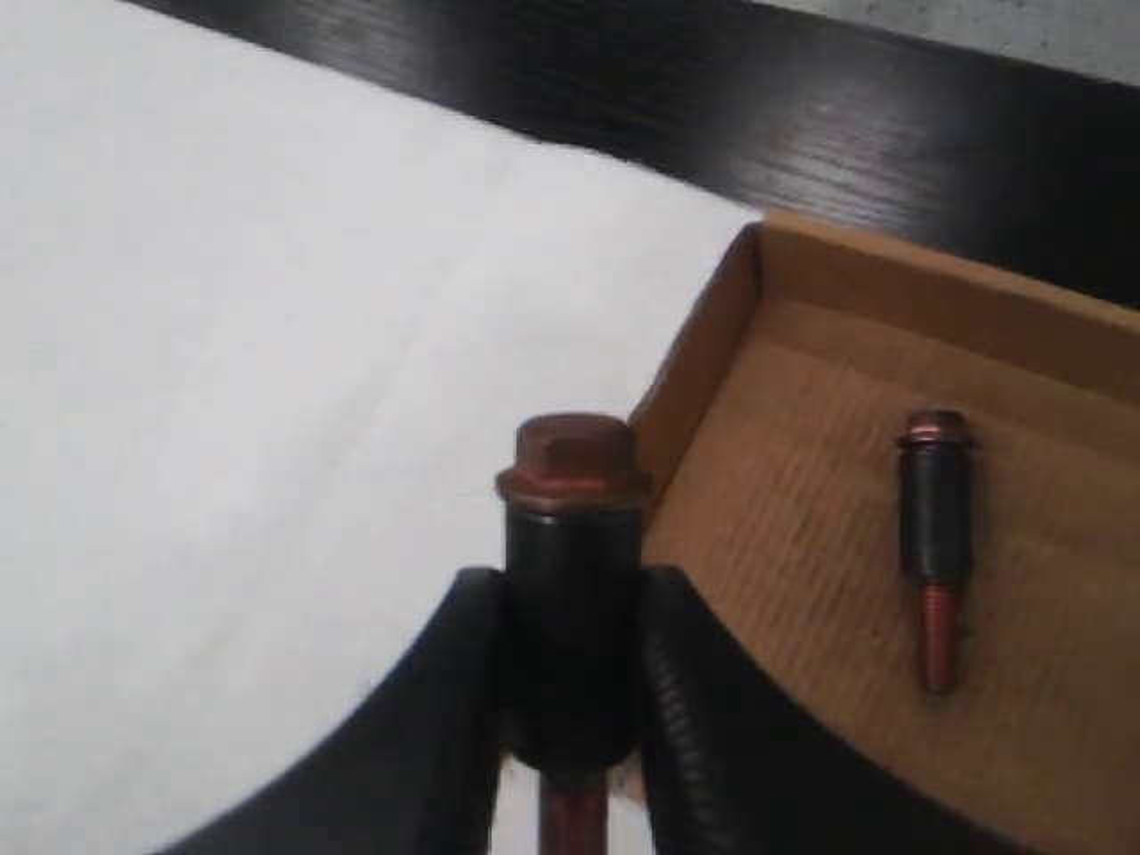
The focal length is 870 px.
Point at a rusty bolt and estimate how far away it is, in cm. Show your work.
Pixel: (576, 458)
Edge pixels: (512, 467), (634, 457)
Size in the image = √((634 - 512)² + (467 - 457)²) = 122 px
Real size ≈ 1.5 cm
Distance from the camera = focal length · real size / size in the image = 870 · 1.5 / 122 = 10.7 cm
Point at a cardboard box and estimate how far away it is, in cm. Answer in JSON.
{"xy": [825, 330], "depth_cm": 27.4}
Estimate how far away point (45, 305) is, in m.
0.369
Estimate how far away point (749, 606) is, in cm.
25.4
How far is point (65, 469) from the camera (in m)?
0.338
